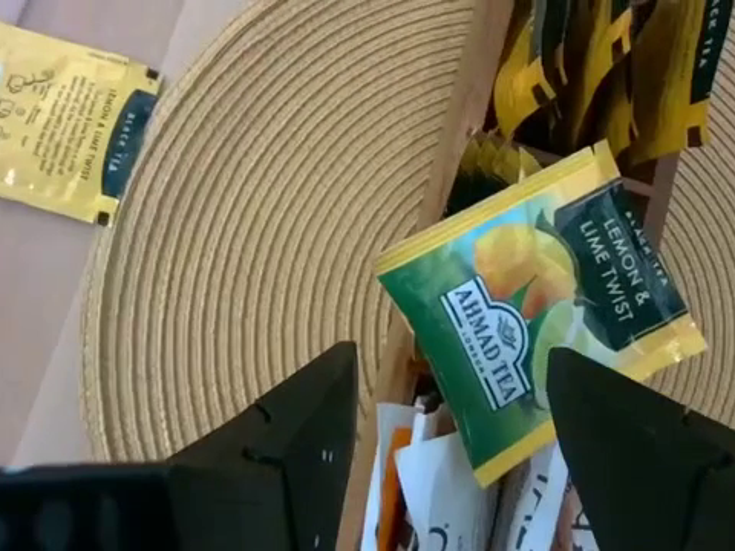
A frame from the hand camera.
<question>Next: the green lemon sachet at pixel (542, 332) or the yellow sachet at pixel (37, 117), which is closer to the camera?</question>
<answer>The green lemon sachet is closest.</answer>
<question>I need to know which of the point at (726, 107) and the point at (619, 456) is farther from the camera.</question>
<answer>Probably the point at (726, 107).</answer>
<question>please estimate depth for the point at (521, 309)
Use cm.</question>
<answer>Looks like 12.4 cm.</answer>
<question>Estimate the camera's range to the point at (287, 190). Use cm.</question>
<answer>The depth is 20.5 cm.</answer>
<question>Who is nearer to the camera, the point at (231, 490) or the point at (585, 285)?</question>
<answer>The nearer one is the point at (231, 490).</answer>
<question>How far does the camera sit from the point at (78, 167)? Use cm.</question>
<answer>The camera is 19.8 cm from the point at (78, 167).</answer>
